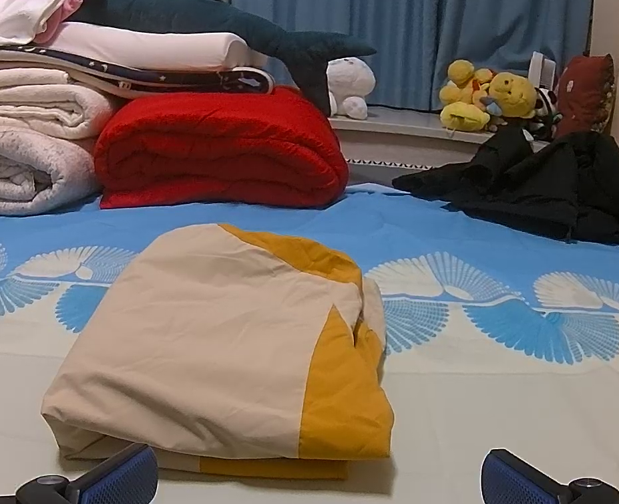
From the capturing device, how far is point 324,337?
0.479 metres

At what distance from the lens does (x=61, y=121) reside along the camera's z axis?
1.087 metres

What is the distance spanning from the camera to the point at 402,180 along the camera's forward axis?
130.9cm

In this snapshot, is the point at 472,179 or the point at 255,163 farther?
the point at 472,179

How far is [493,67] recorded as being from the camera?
6.919ft

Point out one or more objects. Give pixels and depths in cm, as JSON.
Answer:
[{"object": "black clothing", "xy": [546, 190], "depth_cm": 109.4}]

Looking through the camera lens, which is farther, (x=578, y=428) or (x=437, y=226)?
(x=437, y=226)

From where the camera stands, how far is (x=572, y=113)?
151.5 centimetres

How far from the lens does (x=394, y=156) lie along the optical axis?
1575 millimetres

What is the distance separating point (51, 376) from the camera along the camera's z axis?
508 mm

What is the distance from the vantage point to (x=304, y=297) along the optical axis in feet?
1.825

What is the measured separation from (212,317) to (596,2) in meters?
1.896

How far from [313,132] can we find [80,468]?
874 millimetres

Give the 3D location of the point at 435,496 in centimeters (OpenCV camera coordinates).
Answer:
(10.5, 20.0, 36.9)

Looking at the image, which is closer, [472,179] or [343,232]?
[343,232]

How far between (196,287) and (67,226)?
601 mm

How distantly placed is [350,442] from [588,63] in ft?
5.347

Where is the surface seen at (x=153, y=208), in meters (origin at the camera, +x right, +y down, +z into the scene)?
(-0.352, -0.105, 1.104)
